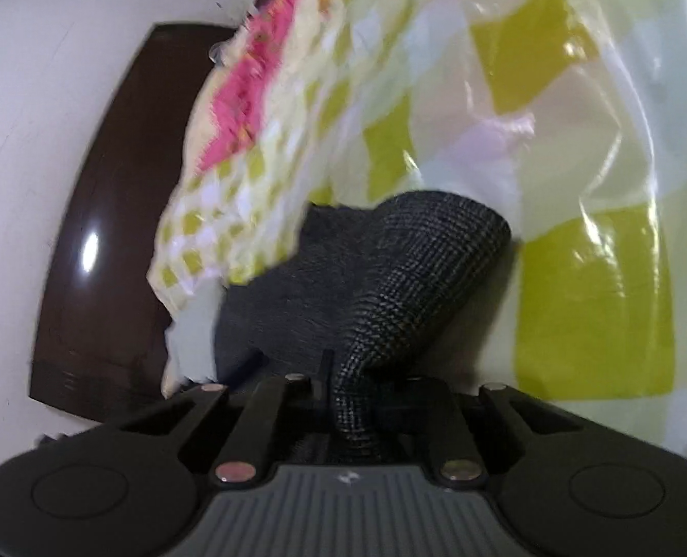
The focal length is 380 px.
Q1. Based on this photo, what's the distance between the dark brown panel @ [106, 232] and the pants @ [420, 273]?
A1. Going straight from the dark brown panel @ [106, 232] to the pants @ [420, 273] covers 120.3 centimetres.

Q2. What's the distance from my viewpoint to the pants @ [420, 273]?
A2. Measured from the camera, the pants @ [420, 273] are 10.6 centimetres away.

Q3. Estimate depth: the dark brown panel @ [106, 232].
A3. Judging by eye, the dark brown panel @ [106, 232] is 102.8 centimetres from the camera.

